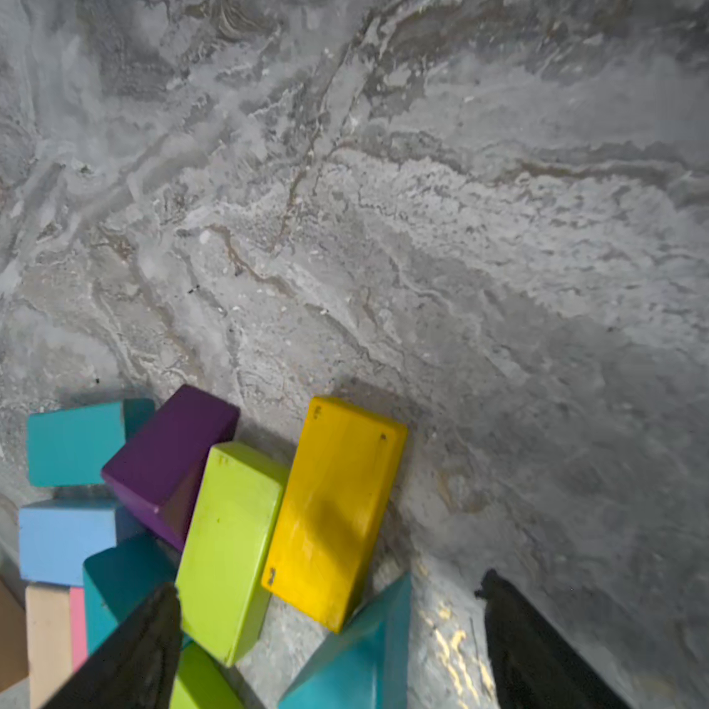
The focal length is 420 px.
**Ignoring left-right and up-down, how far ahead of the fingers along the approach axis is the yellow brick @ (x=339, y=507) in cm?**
2.8

